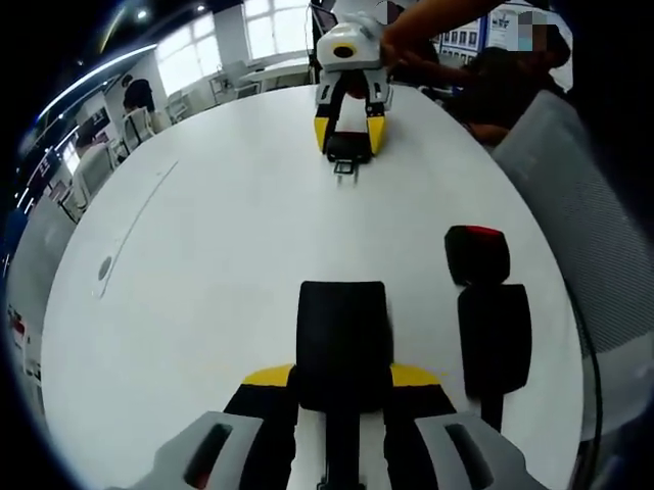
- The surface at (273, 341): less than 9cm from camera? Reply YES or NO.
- NO.
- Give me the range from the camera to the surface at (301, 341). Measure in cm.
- 11cm.
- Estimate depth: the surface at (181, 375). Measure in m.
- 0.12m.
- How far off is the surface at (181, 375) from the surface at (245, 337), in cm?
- 7cm.
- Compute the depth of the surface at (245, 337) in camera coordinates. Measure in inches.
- 6in.
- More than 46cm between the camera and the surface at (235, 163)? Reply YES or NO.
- NO.
